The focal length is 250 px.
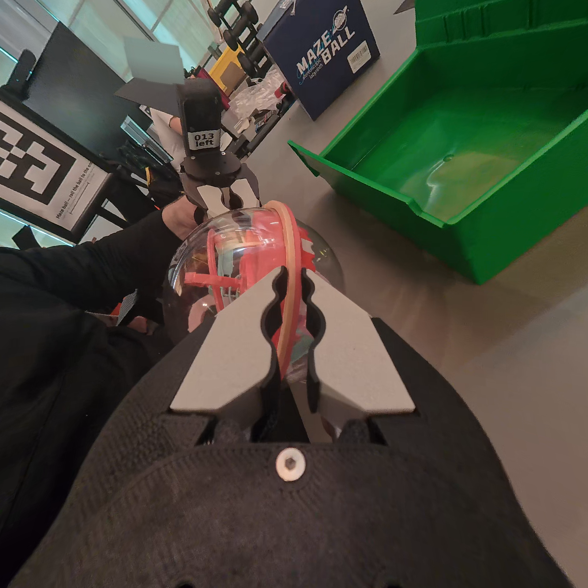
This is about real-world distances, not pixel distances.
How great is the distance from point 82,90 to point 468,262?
13.248 ft

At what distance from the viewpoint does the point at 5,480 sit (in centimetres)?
22.0

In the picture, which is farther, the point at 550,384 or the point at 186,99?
the point at 186,99

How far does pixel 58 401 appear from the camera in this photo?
0.912ft

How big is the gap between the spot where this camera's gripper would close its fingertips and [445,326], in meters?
0.141

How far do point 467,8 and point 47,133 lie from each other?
0.863m

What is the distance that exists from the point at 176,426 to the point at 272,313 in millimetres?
52

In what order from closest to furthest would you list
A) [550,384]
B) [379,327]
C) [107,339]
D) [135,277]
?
1. [379,327]
2. [550,384]
3. [107,339]
4. [135,277]

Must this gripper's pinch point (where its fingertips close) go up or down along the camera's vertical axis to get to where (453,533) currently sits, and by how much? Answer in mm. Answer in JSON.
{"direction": "down", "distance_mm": 55}

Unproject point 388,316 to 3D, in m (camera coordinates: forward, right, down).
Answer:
(0.240, 0.092, 0.022)

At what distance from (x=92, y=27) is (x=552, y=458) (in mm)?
5639

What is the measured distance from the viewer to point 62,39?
243.7 cm

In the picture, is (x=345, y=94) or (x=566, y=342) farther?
(x=345, y=94)

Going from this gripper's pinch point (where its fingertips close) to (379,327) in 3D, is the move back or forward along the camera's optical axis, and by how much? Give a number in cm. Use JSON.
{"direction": "back", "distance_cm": 6.2}

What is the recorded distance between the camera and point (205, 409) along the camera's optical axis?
0.063 meters

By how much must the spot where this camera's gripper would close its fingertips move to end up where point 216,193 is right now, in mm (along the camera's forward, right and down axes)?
(148, -95, -108)

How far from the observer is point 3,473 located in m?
0.222

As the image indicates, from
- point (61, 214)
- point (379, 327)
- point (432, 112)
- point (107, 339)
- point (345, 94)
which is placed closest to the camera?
point (379, 327)

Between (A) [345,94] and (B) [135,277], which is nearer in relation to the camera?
(B) [135,277]

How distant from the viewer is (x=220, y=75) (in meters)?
1.572

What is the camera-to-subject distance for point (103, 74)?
263.7 centimetres

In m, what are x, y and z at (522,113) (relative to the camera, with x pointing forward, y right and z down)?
(0.242, 0.224, -0.177)

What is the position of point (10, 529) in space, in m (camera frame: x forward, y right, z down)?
(0.213, -0.245, 0.204)

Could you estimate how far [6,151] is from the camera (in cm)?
55.4

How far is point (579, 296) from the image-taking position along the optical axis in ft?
0.531

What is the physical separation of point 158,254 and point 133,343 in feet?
0.515

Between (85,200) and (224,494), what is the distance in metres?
0.868
